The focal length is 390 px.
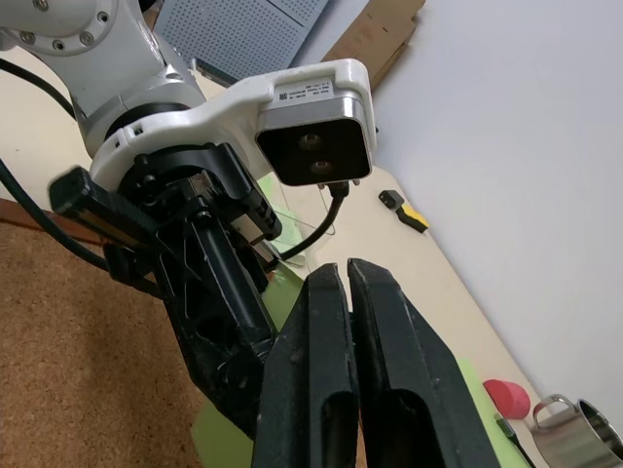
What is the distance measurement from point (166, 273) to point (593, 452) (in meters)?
0.572

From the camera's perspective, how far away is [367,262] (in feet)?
0.296

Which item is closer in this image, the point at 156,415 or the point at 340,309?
the point at 340,309

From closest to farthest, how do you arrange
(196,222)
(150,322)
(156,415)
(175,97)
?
(196,222), (175,97), (156,415), (150,322)

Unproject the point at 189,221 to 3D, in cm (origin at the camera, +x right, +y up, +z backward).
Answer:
(-3.7, 0.4, -12.1)

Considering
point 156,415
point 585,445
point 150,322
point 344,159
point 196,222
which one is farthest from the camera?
point 585,445

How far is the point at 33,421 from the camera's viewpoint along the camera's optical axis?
0.576 feet

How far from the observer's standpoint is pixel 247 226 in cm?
13.9

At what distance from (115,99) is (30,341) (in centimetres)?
13.2

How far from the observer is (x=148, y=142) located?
146 mm

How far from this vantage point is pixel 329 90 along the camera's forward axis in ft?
0.450

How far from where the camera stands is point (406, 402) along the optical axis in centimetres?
6.0

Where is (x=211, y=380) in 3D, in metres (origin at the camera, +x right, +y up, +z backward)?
(-0.024, -0.037, -0.098)

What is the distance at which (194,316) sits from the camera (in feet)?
0.362

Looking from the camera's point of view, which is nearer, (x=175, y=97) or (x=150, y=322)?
(x=175, y=97)

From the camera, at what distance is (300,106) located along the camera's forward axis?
0.137 m

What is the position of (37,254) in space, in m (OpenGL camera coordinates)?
(-0.166, -0.012, -0.235)

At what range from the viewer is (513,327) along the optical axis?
0.671m

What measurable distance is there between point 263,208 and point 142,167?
0.158ft

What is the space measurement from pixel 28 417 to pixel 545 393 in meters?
0.689

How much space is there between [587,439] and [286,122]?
0.558 metres

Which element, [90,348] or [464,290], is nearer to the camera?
[90,348]

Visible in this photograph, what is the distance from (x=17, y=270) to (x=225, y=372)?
0.193 metres
